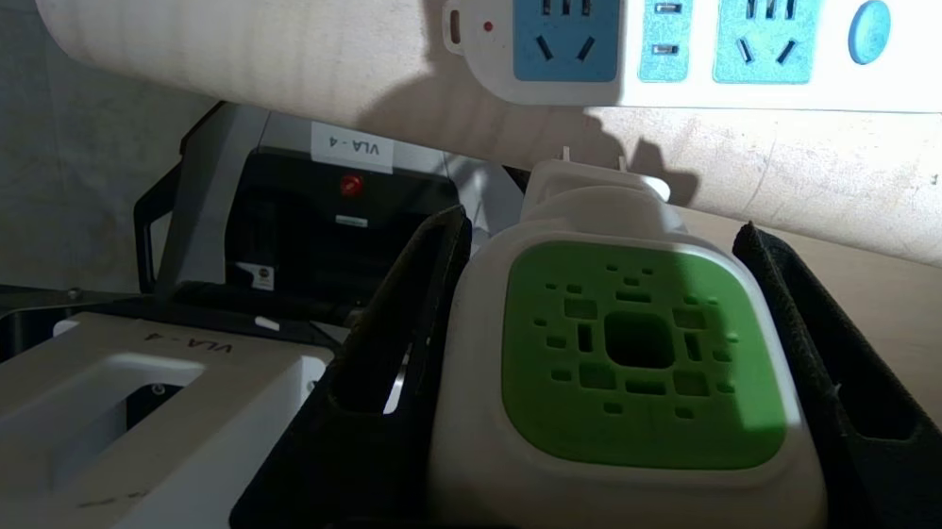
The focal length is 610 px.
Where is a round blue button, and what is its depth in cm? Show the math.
Position in the image: (872, 20)
Edge pixels: (861, 63), (877, 0)
Size in the image = √((877 - 861)² + (63 - 0)²) = 65 px
True size ≈ 1.9 cm
Depth = focal length · true size / size in the image = 610 · 1.9 / 65 = 17.8 cm
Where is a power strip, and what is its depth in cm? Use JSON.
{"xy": [591, 24], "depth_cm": 19.1}
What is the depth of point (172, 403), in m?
0.34
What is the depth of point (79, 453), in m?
0.37
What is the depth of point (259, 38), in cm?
22.2
